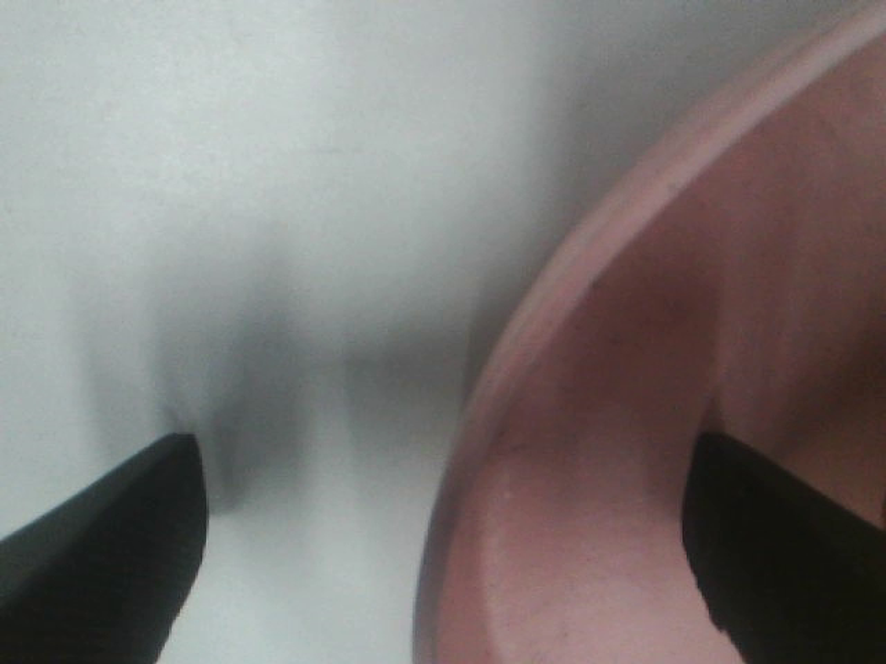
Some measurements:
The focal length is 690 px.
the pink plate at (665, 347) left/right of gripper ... right
